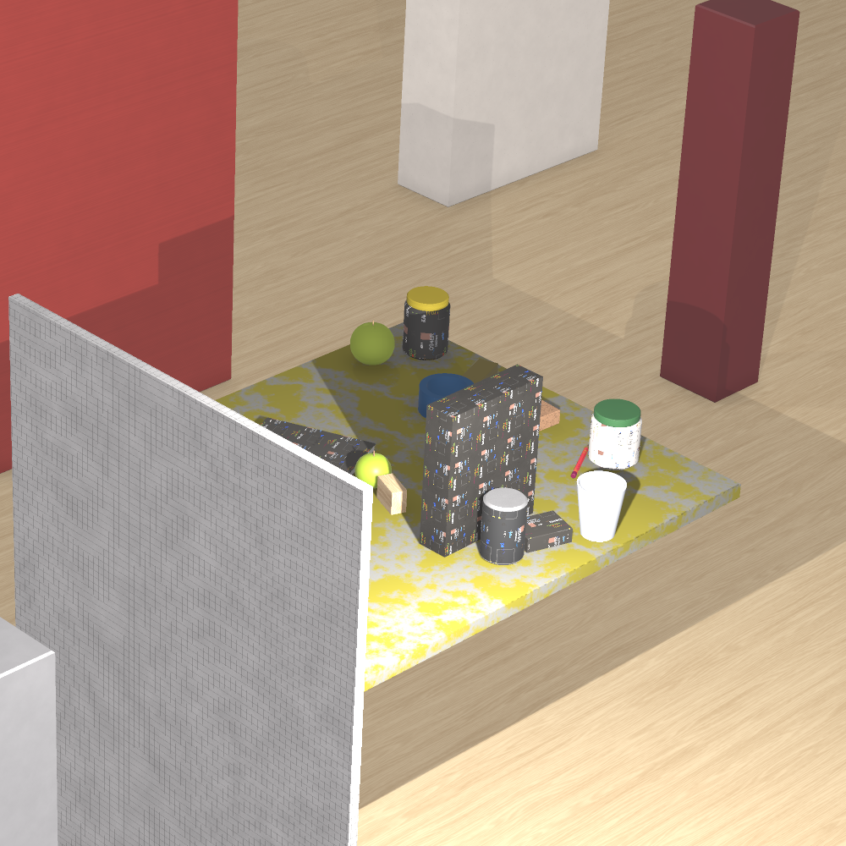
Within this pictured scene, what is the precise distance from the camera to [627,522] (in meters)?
5.161

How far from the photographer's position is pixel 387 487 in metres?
5.142

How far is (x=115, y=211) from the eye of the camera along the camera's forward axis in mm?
6679

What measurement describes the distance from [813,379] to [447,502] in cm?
250.9

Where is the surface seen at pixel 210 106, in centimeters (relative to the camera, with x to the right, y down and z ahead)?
(-47.4, -70.6, 677.0)

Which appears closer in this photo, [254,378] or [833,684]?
[833,684]

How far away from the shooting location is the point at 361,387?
5.542 metres

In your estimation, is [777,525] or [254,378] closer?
[777,525]

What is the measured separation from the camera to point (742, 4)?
683.4 centimetres

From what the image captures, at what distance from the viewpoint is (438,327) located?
5.612m

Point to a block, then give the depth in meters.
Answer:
(392, 494), 5.126 meters

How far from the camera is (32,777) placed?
16.421 ft

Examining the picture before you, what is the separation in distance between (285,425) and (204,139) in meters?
1.583

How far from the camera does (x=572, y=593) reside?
6407 millimetres

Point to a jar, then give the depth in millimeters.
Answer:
(615, 434), 5275 millimeters

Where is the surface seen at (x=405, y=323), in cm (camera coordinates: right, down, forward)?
(-3.2, -18.4, 563.0)

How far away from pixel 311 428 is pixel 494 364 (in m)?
0.409

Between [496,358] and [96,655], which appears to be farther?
[496,358]

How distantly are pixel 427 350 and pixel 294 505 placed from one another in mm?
1036
